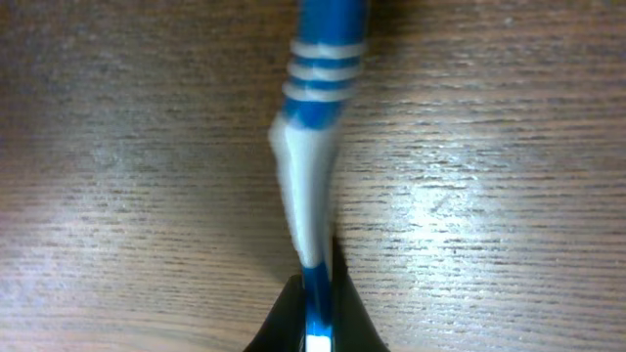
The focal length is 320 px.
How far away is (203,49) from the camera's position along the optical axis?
0.202 ft

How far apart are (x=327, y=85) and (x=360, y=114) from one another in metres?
0.010

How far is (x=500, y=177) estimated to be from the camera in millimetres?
73

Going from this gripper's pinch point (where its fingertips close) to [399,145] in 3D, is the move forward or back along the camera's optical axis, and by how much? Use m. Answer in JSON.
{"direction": "back", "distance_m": 0.025}

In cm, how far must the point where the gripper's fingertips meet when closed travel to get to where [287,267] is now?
1.0

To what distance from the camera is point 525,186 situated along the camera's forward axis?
74 mm

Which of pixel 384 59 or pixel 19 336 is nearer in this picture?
pixel 384 59

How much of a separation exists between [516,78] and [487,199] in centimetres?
2.9

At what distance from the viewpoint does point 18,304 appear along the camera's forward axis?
0.390 ft

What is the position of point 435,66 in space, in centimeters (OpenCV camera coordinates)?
(2.4, -2.1, 6.0)

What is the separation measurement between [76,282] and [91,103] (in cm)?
7.2

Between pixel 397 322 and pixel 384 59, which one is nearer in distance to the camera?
pixel 384 59

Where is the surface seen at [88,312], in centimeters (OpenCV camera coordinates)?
(-8.3, 5.2, 11.8)

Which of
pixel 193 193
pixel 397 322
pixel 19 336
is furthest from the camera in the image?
pixel 19 336

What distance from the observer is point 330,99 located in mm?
63

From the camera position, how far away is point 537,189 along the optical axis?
0.074 m

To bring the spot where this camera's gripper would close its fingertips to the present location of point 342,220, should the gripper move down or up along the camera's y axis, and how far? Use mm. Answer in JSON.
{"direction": "up", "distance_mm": 23}

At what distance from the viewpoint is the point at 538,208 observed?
0.252 feet

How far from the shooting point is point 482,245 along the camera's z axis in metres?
0.085

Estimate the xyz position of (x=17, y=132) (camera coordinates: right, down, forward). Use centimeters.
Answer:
(-7.1, -1.0, 7.6)

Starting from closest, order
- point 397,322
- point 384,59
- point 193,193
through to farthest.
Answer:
1. point 384,59
2. point 193,193
3. point 397,322

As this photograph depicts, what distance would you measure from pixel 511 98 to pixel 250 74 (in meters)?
0.052

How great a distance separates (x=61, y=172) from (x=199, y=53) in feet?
0.172

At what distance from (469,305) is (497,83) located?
0.072 m

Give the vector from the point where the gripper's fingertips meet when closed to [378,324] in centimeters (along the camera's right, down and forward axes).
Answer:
(2.3, 1.6, 1.4)

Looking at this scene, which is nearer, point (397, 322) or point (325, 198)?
point (325, 198)

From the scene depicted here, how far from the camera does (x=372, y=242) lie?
0.087 metres
